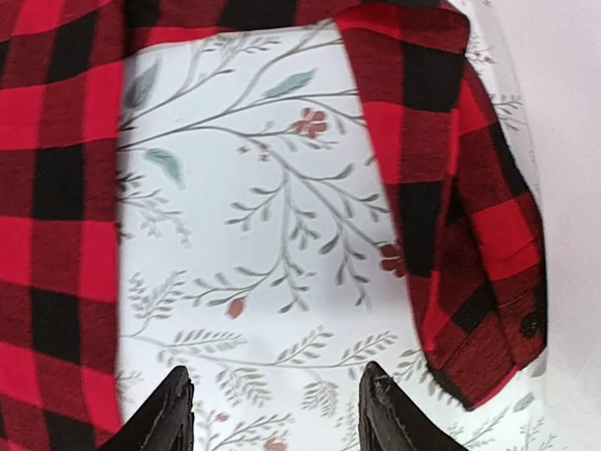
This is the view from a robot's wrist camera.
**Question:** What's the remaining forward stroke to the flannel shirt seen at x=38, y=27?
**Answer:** 0.150m.

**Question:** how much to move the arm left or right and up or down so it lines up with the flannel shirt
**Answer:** 0.154m left, 0.114m up.

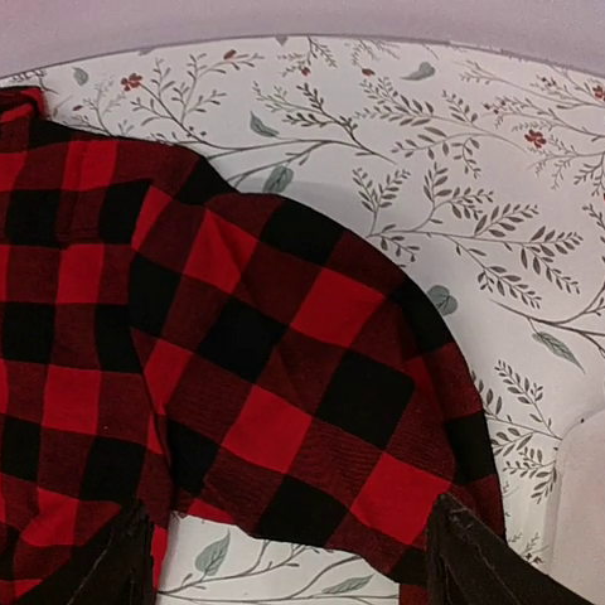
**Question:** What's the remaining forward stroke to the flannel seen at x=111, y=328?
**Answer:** 0.152m.

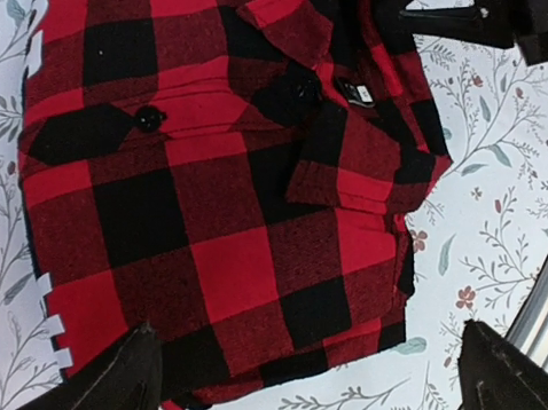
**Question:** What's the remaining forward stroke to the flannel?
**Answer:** 0.104m.

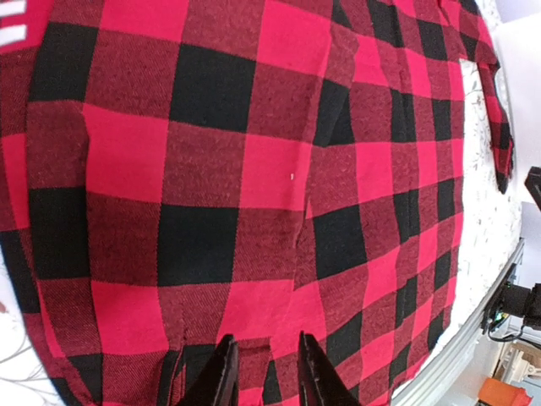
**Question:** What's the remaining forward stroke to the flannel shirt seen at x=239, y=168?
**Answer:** 0.066m.

